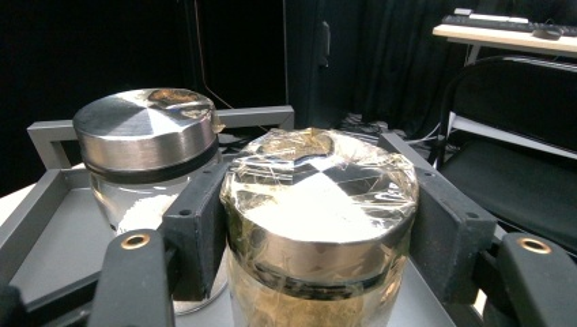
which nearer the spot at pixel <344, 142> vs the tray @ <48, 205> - the spot at pixel <344, 142>
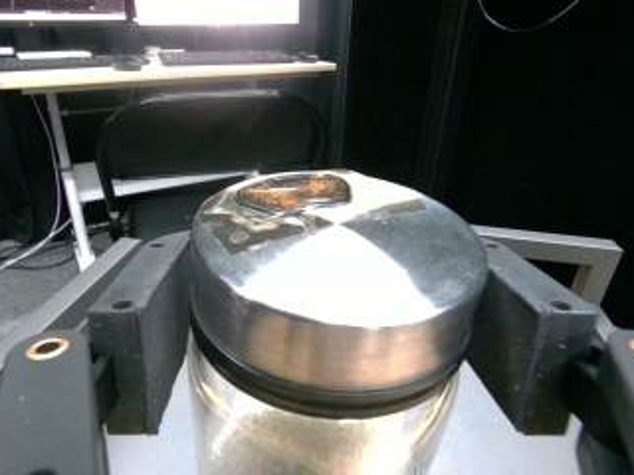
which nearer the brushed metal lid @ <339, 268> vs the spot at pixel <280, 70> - the brushed metal lid @ <339, 268>
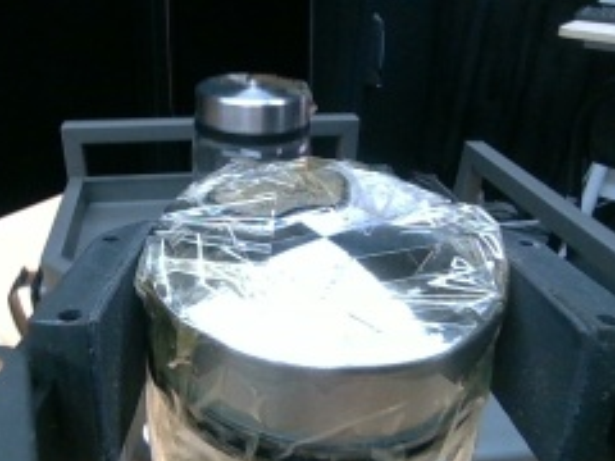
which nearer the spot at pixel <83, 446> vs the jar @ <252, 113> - the spot at pixel <83, 446>
